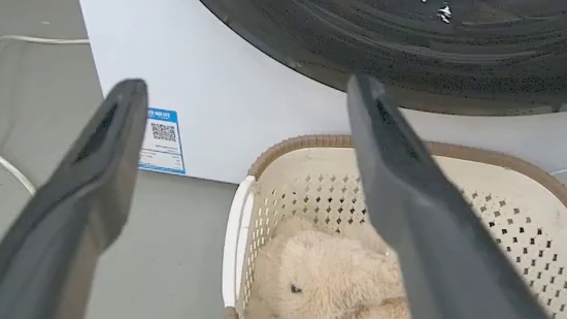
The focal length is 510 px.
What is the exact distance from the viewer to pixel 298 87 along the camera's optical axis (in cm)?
46.7

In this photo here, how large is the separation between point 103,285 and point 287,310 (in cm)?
22.3

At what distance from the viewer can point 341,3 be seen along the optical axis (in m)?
0.361

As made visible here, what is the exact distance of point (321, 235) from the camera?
1.559 feet

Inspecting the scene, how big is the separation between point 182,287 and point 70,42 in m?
0.484

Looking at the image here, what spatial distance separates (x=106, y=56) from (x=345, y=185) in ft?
0.883

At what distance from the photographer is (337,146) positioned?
1.613 ft

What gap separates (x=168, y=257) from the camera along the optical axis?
0.578m

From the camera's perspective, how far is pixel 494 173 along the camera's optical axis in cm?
49.7

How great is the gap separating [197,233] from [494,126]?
13.27 inches

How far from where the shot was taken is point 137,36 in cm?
44.7

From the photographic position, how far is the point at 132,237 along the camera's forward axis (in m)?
0.590

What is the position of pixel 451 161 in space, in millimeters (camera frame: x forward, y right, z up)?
(497, 159, -1)

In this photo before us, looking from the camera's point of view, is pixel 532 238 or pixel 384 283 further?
pixel 532 238

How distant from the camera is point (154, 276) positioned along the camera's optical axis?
56.4cm

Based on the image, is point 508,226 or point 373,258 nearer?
point 373,258

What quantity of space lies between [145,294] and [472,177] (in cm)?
35.1

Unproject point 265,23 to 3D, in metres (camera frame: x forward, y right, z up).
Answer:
(0.372, -0.014, 0.102)

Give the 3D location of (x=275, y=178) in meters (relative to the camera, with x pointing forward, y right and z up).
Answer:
(0.488, -0.008, -0.017)

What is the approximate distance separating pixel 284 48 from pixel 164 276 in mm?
302

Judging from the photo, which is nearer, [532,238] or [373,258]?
[373,258]
